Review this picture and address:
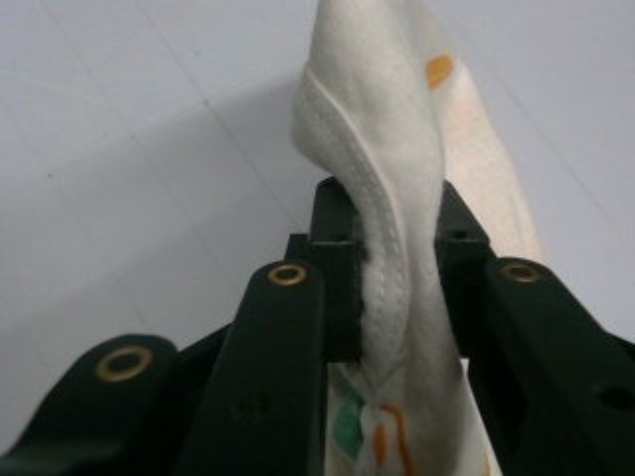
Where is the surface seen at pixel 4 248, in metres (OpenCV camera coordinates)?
(-0.101, 0.004, 0.149)

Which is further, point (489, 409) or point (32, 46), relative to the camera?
point (32, 46)

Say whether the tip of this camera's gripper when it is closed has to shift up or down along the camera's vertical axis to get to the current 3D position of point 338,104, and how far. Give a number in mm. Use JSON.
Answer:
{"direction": "up", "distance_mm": 24}

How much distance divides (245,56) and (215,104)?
0.03 m

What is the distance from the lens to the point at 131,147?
0.537ft

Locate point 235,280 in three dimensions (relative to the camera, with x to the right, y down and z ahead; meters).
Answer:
(-0.029, 0.015, 0.156)

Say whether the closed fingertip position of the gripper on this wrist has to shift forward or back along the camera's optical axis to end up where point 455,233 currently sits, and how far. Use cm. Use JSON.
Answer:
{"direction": "back", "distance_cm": 2.0}

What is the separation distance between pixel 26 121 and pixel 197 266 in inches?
3.12

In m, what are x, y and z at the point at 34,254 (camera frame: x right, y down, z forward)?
(-0.092, 0.006, 0.150)

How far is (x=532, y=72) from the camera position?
20.0 cm

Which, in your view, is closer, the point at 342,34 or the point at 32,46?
the point at 342,34

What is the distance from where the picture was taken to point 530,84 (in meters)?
0.20

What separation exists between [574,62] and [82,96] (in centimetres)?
22.3

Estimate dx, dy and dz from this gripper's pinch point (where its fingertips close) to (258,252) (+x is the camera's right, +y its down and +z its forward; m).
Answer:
(-0.036, 0.010, 0.053)

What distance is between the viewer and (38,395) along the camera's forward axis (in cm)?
13.9

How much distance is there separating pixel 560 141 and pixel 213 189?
0.16 metres

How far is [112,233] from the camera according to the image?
6.09 inches

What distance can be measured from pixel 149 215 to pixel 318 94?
91 mm

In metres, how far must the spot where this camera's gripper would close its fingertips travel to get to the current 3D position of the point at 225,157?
0.08

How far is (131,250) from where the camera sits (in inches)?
6.06

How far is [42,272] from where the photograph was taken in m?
0.15

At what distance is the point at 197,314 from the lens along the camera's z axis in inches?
5.96

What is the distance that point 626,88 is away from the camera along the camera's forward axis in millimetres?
207

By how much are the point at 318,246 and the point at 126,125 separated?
0.382 ft

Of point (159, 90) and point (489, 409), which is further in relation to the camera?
point (159, 90)
